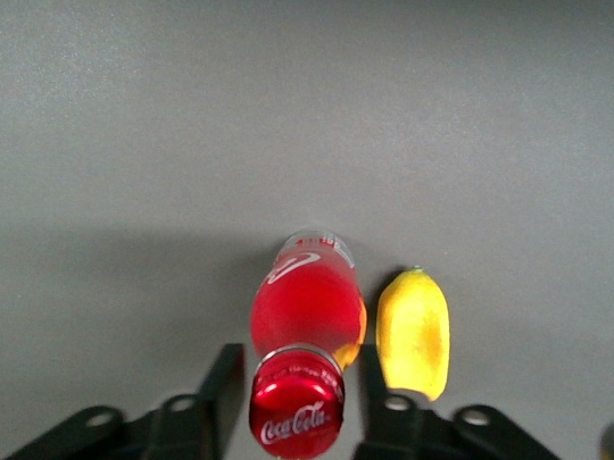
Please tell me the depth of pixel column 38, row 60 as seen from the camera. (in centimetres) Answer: around 28.4cm
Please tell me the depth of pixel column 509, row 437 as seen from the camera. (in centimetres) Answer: around 9.3cm
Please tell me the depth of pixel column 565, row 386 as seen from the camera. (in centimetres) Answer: around 30.4cm
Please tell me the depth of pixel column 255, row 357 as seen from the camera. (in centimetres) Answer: around 30.5cm
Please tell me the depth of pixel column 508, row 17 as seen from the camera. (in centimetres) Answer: around 27.1cm
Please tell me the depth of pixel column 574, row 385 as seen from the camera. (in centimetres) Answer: around 30.4cm
